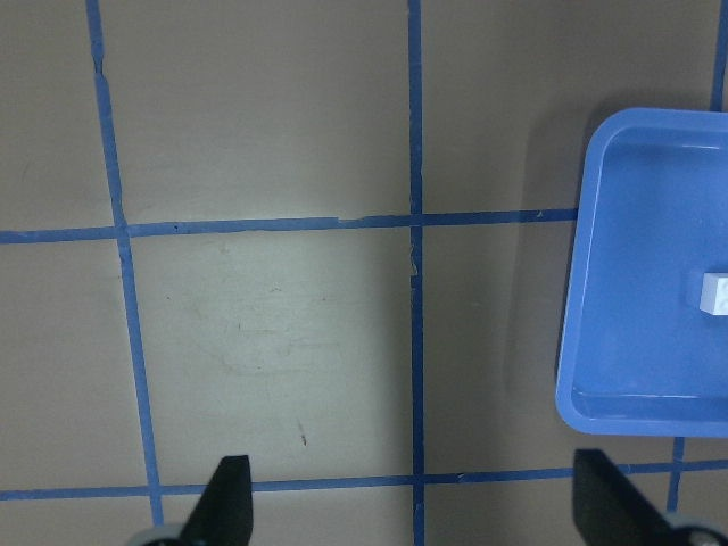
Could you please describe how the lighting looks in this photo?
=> Dim, with soft shadows.
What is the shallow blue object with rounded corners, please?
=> It is a blue plastic tray.
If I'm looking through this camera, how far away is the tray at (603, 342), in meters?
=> 0.460 meters.
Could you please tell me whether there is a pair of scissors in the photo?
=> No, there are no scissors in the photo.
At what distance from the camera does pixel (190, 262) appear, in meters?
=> 0.441 meters.
